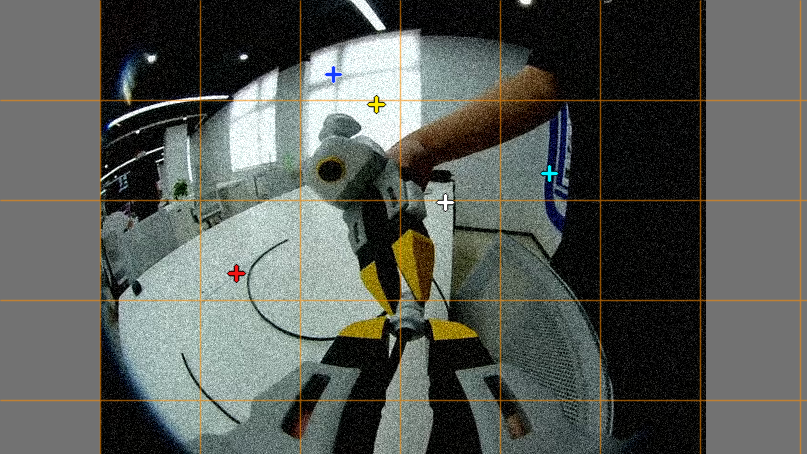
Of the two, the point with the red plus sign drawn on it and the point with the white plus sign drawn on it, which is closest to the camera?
the point with the red plus sign drawn on it

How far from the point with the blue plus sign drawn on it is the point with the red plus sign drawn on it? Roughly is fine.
3.1 metres

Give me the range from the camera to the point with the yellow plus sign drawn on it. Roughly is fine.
2.3 metres

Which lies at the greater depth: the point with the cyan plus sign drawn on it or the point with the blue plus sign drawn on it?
the point with the blue plus sign drawn on it

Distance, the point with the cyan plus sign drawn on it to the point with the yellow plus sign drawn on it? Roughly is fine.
2.4 metres

